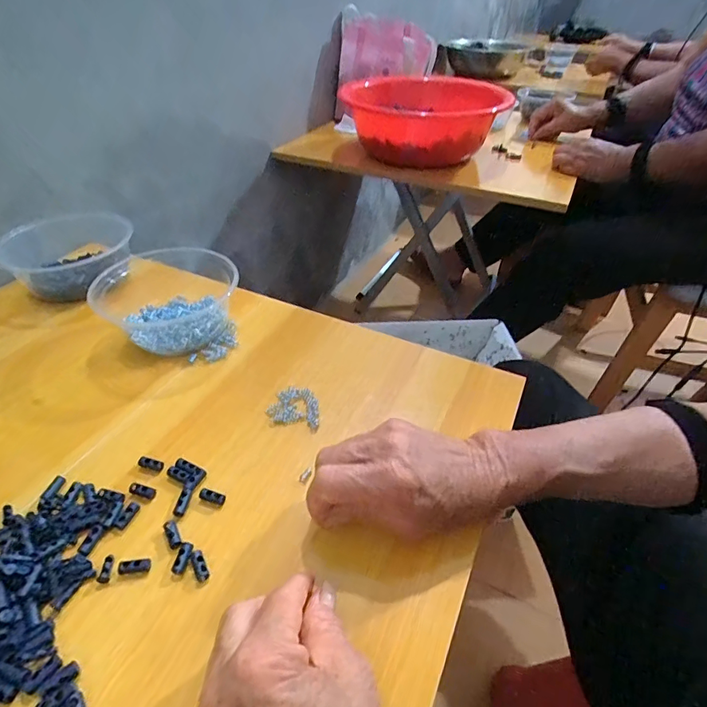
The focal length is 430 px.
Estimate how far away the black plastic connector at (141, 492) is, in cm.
31.7
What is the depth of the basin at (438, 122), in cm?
87.8
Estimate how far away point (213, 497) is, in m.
0.312
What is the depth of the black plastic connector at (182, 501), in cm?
31.1
